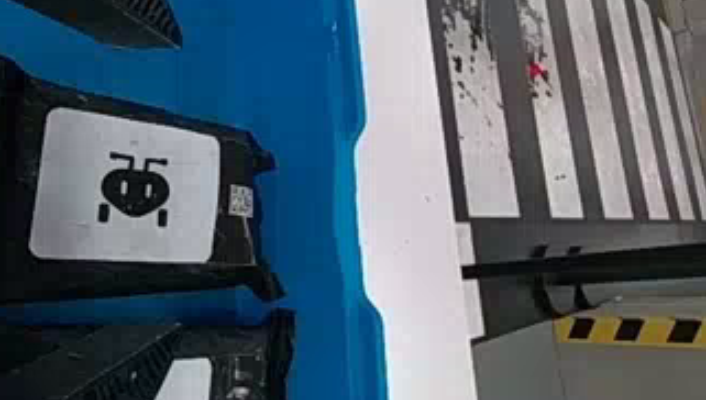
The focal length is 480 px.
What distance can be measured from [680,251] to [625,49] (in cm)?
328.5

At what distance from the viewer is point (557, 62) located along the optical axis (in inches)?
106.86

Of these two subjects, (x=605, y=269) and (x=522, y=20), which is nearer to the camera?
(x=605, y=269)

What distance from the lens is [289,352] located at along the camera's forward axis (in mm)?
222

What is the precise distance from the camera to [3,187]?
0.178 m

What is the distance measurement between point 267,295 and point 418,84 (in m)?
0.235

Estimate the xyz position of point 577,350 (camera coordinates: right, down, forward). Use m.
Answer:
(0.953, 0.640, 2.034)

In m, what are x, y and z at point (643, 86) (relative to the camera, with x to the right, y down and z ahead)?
(2.441, -0.954, 3.936)

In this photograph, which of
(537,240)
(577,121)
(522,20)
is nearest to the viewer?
(537,240)

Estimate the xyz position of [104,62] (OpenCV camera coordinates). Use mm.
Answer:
(-116, -64, 220)

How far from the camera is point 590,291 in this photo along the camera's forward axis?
2.385 meters

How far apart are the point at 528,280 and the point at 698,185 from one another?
3.888m

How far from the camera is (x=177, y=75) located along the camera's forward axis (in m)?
0.243

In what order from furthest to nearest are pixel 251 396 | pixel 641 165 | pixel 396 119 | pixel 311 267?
pixel 641 165 → pixel 396 119 → pixel 311 267 → pixel 251 396

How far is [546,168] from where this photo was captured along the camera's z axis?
2.350 metres

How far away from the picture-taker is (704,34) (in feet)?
16.767

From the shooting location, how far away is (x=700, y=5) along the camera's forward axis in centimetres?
500.0

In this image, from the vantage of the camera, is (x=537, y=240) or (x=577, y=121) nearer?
(x=537, y=240)

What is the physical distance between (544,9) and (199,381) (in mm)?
3023

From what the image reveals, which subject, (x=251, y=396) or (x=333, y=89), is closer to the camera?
(x=251, y=396)

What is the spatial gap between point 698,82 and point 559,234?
13.675ft

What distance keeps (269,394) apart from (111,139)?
126 mm

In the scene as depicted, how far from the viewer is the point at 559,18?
112.55 inches
